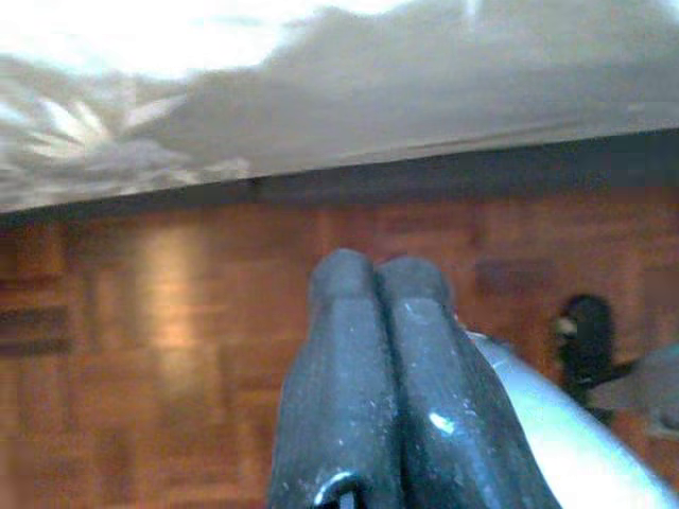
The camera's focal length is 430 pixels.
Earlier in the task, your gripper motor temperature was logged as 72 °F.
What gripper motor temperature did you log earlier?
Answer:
The gripper motor temperature logged earlier was 72 °F.
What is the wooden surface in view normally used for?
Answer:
It is a floor, normally used for walking and standing on.
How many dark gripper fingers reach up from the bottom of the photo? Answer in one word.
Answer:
Two
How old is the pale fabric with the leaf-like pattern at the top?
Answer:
Can't tell from the photo.
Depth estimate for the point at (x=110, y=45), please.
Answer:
roughly 26.0 cm
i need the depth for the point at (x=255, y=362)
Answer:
roughly 70.7 cm
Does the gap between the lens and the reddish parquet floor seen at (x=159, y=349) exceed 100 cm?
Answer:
no
